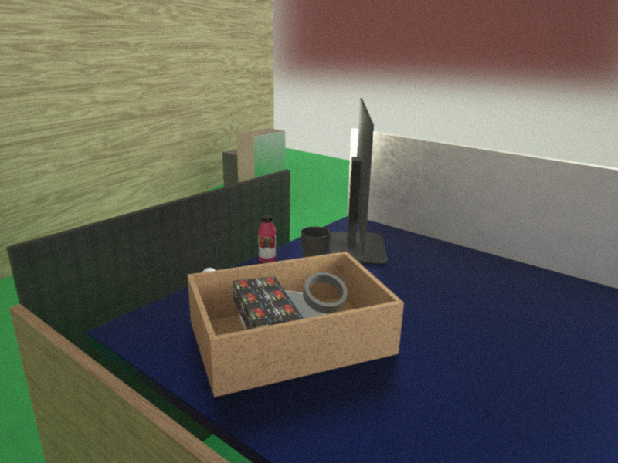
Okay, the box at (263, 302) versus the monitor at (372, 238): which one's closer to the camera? box
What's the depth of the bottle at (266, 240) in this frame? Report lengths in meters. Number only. 1.368
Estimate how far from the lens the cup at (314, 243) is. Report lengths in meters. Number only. 1.289
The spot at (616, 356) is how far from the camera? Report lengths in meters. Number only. 1.012
